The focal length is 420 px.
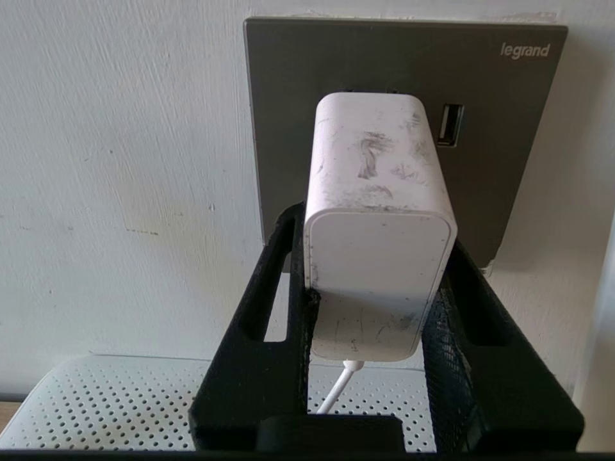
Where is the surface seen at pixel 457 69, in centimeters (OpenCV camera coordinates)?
(4.5, -4.8, 12.2)

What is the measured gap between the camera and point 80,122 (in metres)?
0.154

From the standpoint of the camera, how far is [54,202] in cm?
17.4

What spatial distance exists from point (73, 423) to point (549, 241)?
8.85 inches

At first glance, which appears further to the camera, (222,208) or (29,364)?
(29,364)

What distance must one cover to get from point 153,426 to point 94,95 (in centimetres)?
14.2

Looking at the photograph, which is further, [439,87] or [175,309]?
[175,309]

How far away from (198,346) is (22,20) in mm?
154

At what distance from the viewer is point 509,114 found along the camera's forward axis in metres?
0.128

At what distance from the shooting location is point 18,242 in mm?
188

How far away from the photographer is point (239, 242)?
17.7cm

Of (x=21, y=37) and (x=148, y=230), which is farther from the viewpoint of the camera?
(x=148, y=230)

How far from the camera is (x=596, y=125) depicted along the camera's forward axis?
14.1cm

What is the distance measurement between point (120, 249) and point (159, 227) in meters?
0.024

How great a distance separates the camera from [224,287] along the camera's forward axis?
0.195 metres

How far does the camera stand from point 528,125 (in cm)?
12.9

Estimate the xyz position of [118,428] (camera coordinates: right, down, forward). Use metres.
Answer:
(-0.085, 0.090, 0.191)

